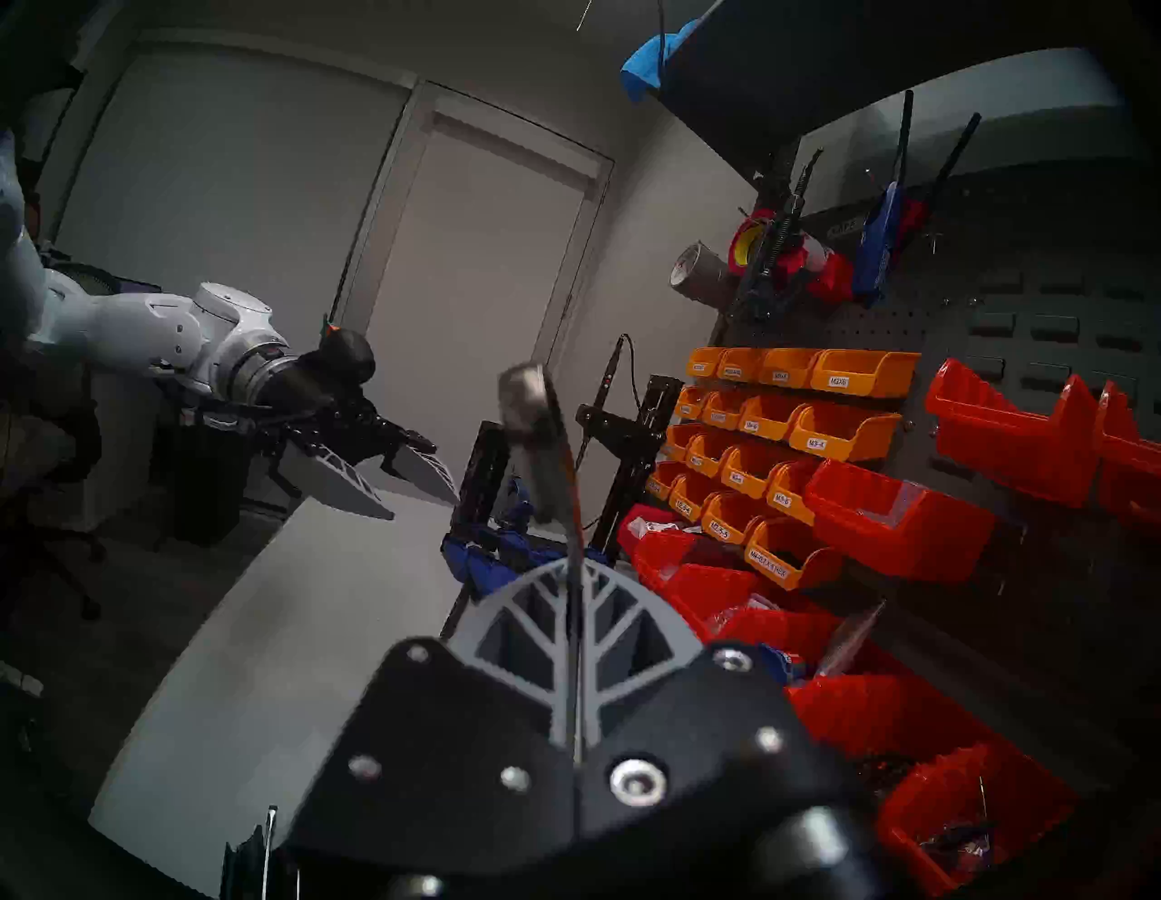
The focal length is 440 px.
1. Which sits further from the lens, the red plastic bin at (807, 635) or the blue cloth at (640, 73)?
The blue cloth.
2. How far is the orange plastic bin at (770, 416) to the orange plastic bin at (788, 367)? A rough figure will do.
~8cm.
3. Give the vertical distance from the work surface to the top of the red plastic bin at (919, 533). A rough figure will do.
~30cm.
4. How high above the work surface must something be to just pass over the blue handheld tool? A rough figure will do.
~66cm.
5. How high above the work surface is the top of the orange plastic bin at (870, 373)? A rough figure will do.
~46cm.
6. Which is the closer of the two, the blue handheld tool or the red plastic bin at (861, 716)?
The red plastic bin.
